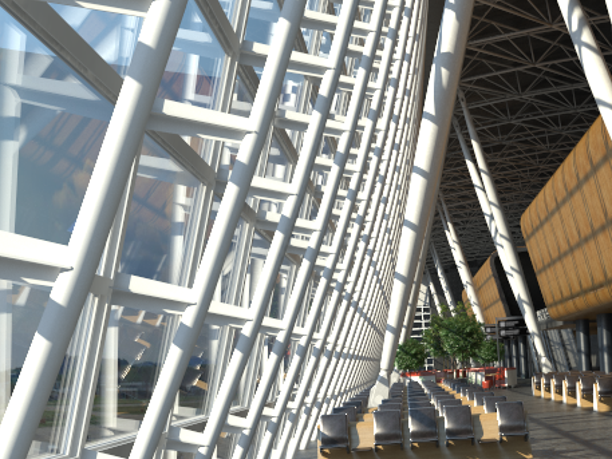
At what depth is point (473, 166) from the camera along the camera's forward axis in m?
62.0

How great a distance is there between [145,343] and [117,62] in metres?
2.64

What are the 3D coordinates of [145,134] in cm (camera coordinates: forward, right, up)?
(804, -104, 61)

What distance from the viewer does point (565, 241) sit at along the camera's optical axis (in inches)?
1693

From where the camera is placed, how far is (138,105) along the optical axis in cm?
482

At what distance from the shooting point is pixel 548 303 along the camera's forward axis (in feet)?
173

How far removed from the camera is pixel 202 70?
31.0 ft

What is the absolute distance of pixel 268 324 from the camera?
42.2ft

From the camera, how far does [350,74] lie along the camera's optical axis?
21358mm

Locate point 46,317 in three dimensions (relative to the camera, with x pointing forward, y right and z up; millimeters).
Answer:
(4754, -1003, -352)

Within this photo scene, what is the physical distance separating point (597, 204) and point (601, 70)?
7.90m

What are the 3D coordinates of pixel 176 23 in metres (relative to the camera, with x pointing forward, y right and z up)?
(4.87, -0.50, 0.80)

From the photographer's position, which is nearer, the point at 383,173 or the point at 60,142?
the point at 60,142

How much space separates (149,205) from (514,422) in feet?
34.4

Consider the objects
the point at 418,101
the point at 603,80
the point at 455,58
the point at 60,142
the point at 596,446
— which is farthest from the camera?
the point at 418,101

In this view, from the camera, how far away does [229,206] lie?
24.5 ft

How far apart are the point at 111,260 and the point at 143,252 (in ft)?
3.22

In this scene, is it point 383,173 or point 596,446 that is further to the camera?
point 383,173

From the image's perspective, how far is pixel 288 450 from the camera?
815 inches

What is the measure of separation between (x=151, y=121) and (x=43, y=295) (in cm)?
161

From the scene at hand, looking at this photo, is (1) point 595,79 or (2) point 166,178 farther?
(1) point 595,79

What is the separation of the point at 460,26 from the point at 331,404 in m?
9.75

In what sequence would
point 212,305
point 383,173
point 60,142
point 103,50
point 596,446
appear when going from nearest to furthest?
1. point 60,142
2. point 103,50
3. point 212,305
4. point 596,446
5. point 383,173
